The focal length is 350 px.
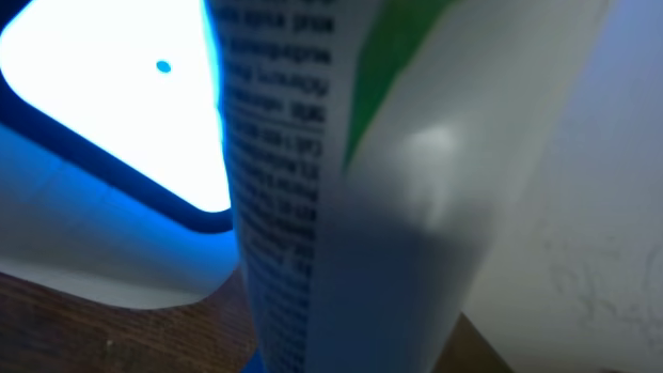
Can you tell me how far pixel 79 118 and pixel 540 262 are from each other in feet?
1.069

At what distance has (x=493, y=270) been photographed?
327 millimetres

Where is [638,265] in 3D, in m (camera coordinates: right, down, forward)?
(0.229, 0.059, 0.255)

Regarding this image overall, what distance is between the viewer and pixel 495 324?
0.441 m

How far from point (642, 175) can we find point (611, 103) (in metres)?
0.060

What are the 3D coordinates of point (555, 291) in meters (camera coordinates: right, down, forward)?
(0.212, 0.099, 0.324)

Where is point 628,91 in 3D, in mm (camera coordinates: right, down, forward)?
(134, -43, 154)

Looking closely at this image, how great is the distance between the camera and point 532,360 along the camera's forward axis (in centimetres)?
51.8

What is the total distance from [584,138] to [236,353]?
8.40 inches

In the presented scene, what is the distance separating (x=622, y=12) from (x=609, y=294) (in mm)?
268

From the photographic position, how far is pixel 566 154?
0.192m

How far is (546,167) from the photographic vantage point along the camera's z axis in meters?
0.204

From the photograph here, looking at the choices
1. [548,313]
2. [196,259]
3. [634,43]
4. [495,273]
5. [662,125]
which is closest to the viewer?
[196,259]

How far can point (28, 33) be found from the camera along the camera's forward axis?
2.83 inches

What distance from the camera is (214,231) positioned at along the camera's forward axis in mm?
101

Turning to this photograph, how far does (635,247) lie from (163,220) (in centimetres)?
29.9

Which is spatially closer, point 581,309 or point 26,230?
point 26,230

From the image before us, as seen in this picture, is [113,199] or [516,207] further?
[516,207]

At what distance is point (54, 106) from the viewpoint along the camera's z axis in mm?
75

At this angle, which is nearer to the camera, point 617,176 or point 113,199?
point 113,199

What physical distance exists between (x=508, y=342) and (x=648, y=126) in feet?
1.370

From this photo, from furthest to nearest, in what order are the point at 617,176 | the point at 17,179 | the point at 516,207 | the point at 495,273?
the point at 495,273
the point at 516,207
the point at 617,176
the point at 17,179

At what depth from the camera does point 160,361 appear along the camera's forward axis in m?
0.148
